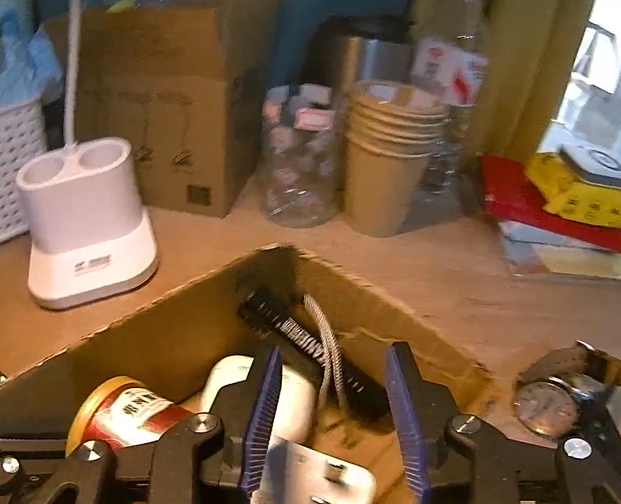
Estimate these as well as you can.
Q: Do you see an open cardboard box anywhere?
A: yes
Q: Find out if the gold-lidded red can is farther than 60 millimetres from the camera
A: yes
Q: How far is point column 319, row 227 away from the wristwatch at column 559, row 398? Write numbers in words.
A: two hundred twenty-five millimetres
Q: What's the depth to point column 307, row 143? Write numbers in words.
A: two hundred sixty-one millimetres
